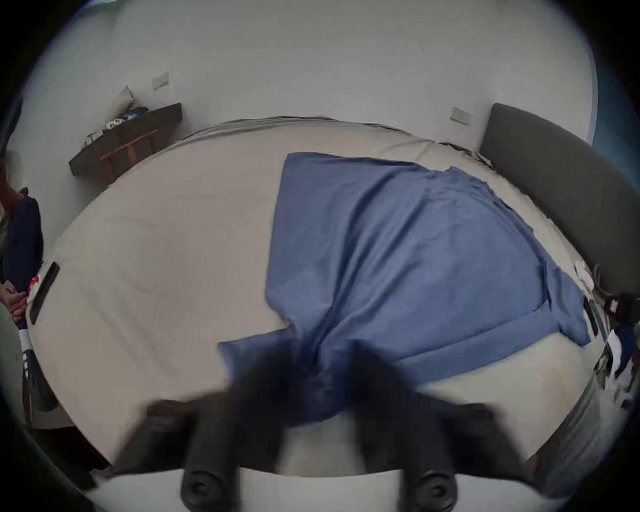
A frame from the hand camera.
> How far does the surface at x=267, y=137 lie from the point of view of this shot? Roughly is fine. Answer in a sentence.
Along the camera's viewing axis, the surface at x=267, y=137 is 0.61 m out.
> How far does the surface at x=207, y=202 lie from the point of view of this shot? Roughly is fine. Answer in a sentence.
Along the camera's viewing axis, the surface at x=207, y=202 is 0.29 m out.
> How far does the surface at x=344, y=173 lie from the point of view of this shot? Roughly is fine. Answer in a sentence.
Along the camera's viewing axis, the surface at x=344, y=173 is 0.36 m out.
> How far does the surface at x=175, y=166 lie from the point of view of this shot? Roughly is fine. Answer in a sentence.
Along the camera's viewing axis, the surface at x=175, y=166 is 0.44 m out.
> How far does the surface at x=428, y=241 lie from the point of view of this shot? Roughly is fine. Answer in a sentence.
Along the camera's viewing axis, the surface at x=428, y=241 is 0.24 m out.
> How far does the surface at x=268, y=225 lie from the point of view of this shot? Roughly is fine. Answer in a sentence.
Along the camera's viewing axis, the surface at x=268, y=225 is 0.25 m out.
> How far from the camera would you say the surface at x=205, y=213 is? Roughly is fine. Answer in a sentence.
Looking through the camera, the surface at x=205, y=213 is about 0.27 m away.
